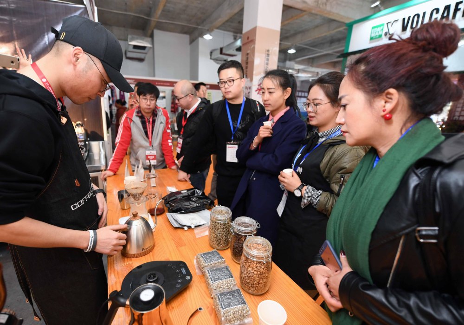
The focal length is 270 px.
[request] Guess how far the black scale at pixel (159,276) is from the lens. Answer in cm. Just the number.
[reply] 78.8
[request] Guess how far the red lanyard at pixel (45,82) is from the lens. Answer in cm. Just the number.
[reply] 76.4
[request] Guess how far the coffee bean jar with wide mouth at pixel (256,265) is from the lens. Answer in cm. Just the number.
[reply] 75.4
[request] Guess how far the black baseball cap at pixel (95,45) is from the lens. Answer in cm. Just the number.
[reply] 80.7
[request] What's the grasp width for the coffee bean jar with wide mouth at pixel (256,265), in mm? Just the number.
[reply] 90
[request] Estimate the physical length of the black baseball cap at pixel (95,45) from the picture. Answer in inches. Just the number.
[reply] 11.6
